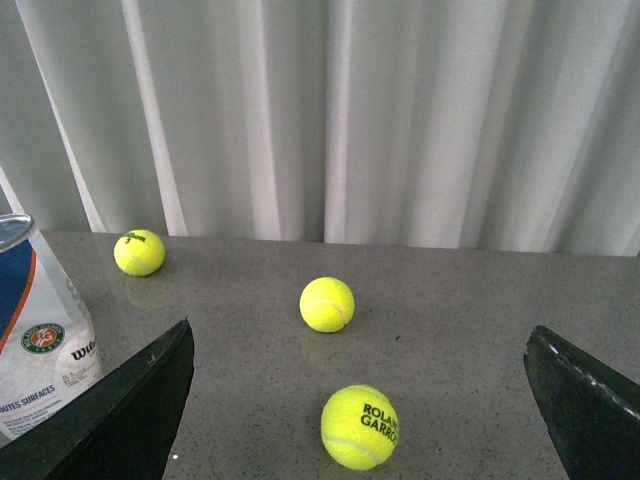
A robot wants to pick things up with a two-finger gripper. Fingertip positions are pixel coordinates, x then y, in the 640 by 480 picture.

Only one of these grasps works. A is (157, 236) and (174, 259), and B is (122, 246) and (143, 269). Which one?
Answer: B

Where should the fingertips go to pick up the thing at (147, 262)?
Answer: [[110, 261], [169, 248]]

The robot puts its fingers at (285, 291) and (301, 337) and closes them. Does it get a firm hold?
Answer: No

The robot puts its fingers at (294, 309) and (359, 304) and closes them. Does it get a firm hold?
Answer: Yes

